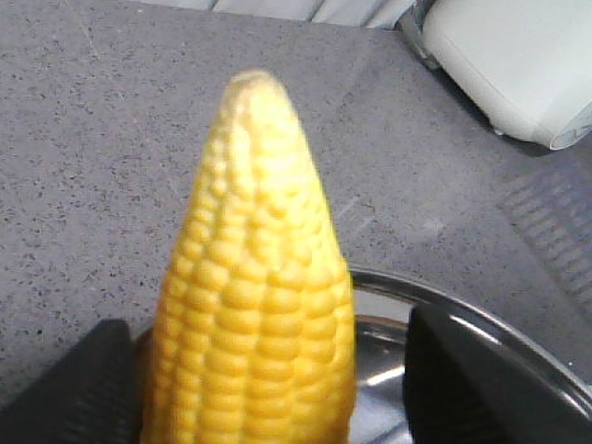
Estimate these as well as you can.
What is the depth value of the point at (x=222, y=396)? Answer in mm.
101 mm
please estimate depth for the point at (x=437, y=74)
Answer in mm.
696 mm
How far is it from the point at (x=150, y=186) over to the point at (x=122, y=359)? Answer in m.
0.28 m
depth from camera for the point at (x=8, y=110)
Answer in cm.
36 cm
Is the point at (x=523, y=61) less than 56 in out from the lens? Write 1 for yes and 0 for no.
1
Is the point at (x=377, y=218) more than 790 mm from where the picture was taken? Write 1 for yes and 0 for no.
0
